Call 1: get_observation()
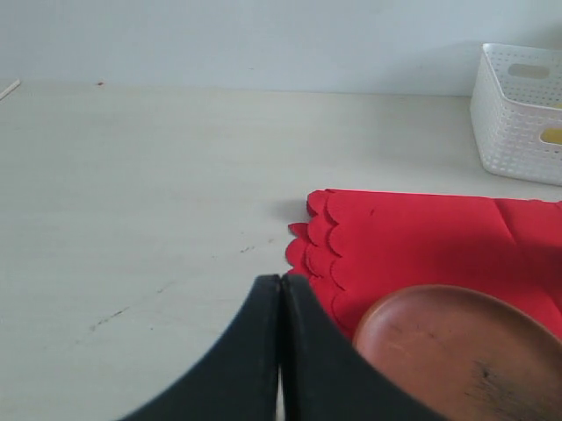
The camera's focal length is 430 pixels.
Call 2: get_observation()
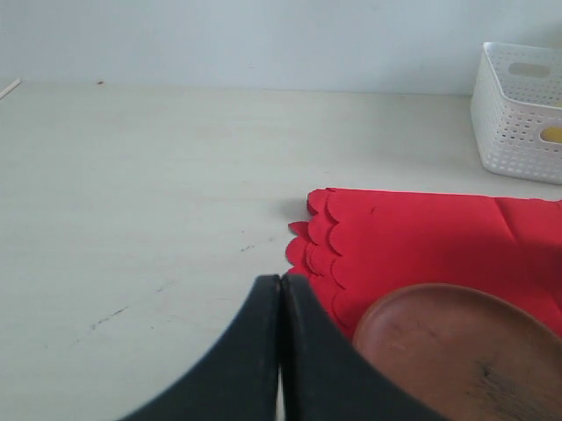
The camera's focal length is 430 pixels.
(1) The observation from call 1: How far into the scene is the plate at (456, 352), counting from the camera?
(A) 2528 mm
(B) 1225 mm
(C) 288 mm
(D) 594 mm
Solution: C
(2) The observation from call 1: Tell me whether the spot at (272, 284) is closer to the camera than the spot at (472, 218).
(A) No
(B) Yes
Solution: B
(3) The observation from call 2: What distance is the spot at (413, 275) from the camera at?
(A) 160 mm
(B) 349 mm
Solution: B
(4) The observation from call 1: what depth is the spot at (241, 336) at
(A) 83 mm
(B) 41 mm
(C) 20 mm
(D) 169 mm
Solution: A
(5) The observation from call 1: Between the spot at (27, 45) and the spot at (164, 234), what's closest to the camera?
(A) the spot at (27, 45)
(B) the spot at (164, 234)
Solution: B
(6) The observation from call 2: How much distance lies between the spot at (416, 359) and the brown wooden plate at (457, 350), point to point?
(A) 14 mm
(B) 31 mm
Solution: B
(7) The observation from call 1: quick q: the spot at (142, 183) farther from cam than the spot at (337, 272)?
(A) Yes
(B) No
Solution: A
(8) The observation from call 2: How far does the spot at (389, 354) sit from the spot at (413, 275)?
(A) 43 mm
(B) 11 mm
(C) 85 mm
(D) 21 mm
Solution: C
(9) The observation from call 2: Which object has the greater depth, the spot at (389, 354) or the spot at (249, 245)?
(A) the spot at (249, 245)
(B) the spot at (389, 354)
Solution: A
